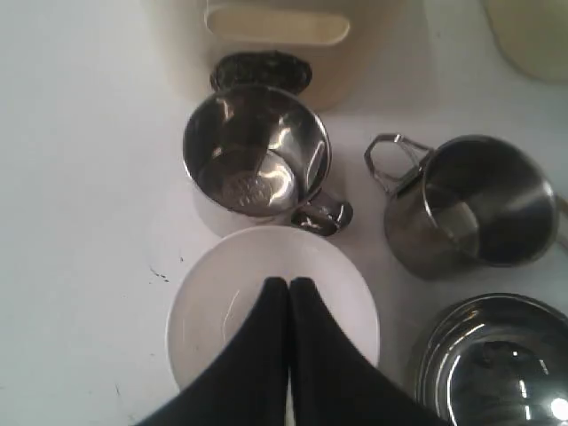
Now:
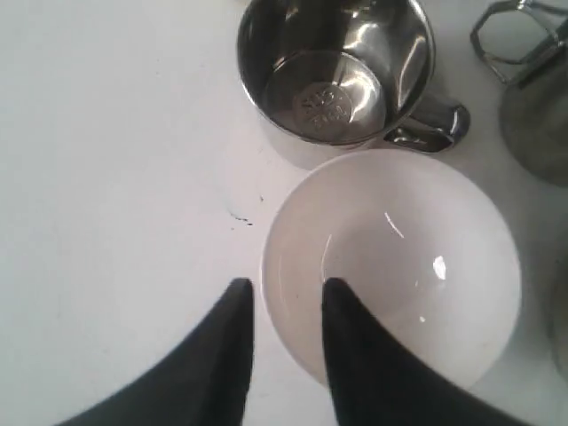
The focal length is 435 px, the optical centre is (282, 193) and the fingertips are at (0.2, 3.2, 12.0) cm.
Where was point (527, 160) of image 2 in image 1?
[400, 254]
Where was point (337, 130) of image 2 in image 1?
[256, 209]
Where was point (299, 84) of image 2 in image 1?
[230, 170]
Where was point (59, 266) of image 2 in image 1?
out of view
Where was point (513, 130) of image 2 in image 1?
[391, 229]
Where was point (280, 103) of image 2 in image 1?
[212, 182]
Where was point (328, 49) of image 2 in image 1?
[257, 147]
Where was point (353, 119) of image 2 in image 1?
[271, 203]
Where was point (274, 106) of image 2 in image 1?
[207, 183]
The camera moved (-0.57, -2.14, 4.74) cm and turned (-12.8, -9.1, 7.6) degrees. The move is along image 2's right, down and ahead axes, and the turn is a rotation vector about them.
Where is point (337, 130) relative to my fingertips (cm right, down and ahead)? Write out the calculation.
In image 1: (256, 209)
Lens distortion: small
With the camera's turn undone = (256, 209) rotated by (12.8, 9.1, -7.6) degrees = (321, 110)
Shift in y = 110 − 130 = -20 px
Pixels from centre = 110 − 193 = -83 px
Depth = (focal length × move down − pixels from centre × move ahead) ÷ shift = (435 × (-2.14) − (-83) × 4.74) ÷ (-20) = (-930.9 − (-393.42)) ÷ (-20) = -537.48 ÷ (-20) = 26.9 cm
Right of the camera = (x − centre x) × depth ÷ focal length = (337 − 282) × 26.9 ÷ 435 = 3.4 cm
Down from the camera = (y − centre y) × depth ÷ focal length = (130 − 193) × 26.9 ÷ 435 = -3.9 cm
From the fingertips = (right, down, depth) − fingertips = (3.4, -3.9, 26.9) − (0.2, 3.2, 12.0) = (3.2, -7.1, 14.9) cm
Between the fingers? no
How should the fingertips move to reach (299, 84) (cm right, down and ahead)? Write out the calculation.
In image 1: (230, 170)
Lens distortion: small, but there's too little parallax to triangulate reliably
Depth ≈ 27.3 cm
Right of the camera = (x − centre x) × depth ÷ focal length = (299 − 282) × 27.3 ÷ 435 = 1.1 cm
Down from the camera = (y − centre y) × depth ÷ focal length = (84 − 193) × 27.3 ÷ 435 = -6.8 cm
From the fingertips = (right, down, depth) − fingertips = (1.1, -6.8, 27.3) − (0.2, 3.2, 12.0) = (0.9, -10.0, 15.3) cm
Between the fingers? no
